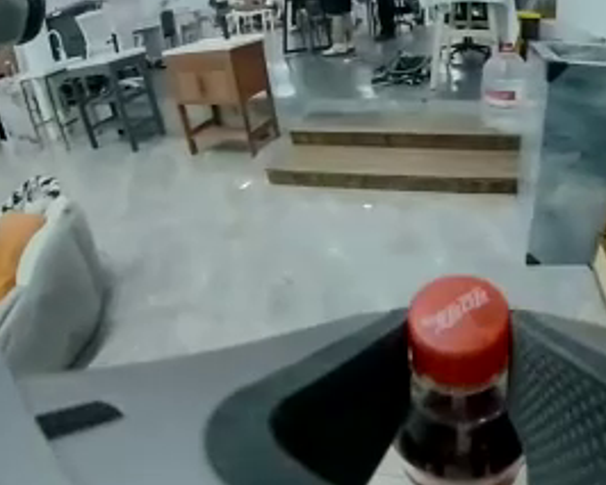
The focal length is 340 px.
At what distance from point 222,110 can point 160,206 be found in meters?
1.064

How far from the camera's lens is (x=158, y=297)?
5.273 feet

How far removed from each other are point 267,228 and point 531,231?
4.082ft

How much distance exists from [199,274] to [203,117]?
1.847 metres

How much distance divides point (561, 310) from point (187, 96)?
8.825 ft

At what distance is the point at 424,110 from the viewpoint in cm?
211.5

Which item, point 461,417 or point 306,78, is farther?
point 306,78

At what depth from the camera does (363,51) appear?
12.714 feet

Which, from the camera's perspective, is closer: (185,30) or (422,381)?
(422,381)

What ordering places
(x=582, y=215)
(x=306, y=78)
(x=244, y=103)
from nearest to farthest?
(x=582, y=215) → (x=244, y=103) → (x=306, y=78)

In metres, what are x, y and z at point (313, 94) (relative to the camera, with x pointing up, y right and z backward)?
(1.165, 0.025, -2.689)

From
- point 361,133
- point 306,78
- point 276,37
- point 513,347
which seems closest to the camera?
point 513,347

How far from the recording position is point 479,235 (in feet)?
4.598

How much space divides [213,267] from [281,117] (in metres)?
1.505

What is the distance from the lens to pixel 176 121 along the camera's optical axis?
3.519 meters

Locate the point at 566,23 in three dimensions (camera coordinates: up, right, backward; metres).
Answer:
(1.745, 2.015, -1.820)

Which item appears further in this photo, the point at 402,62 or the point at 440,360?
the point at 402,62

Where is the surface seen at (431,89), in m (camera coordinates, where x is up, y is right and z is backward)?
(1.130, 0.902, -2.281)

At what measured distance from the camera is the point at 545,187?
3.130 feet

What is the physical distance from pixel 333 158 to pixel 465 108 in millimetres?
945

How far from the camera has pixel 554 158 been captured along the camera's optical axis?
0.873 m

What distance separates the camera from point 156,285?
167.0 cm

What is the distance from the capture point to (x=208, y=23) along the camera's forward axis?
5.763 meters
